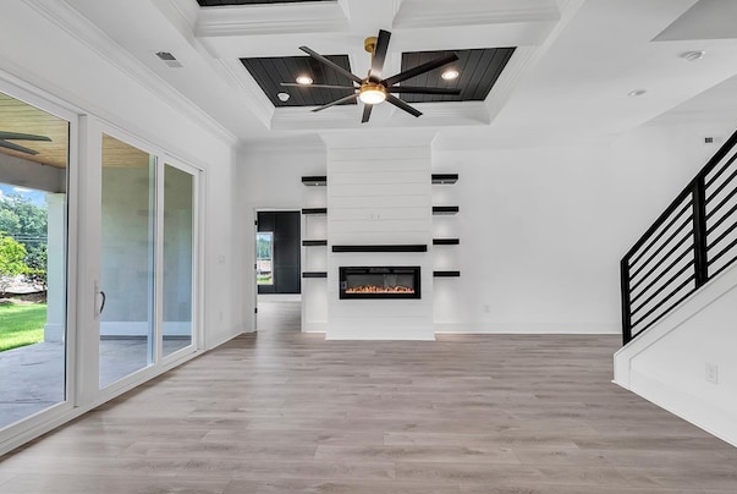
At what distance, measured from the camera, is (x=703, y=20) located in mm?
3155

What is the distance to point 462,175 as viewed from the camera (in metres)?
6.29

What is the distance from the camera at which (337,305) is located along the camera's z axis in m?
5.81

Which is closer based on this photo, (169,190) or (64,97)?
(64,97)

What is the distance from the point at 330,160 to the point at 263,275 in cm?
726

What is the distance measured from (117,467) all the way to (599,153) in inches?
272

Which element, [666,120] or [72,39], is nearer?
[72,39]

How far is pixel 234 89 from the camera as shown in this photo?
4204 mm

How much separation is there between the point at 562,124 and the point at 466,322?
3.14 metres

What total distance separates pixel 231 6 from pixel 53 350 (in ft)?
9.68

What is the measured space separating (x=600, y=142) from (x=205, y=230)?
230 inches

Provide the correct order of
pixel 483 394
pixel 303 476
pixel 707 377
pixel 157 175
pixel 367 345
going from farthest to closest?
1. pixel 367 345
2. pixel 157 175
3. pixel 483 394
4. pixel 707 377
5. pixel 303 476

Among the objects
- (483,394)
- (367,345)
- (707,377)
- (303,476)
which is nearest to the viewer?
(303,476)

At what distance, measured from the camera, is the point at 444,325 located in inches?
243

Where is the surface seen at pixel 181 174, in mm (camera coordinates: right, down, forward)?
(-2183, -846, 4525)

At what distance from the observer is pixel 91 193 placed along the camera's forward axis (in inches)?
117

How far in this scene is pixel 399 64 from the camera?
13.2 feet

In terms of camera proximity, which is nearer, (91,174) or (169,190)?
(91,174)

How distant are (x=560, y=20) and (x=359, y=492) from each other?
11.6ft

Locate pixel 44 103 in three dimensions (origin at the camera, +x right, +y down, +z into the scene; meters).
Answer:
(-2.23, -0.99, 2.66)

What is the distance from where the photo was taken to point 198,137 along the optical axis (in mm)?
4799

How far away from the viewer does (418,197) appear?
19.1 feet

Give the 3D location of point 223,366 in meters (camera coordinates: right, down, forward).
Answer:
(-1.59, 1.30, 4.20)
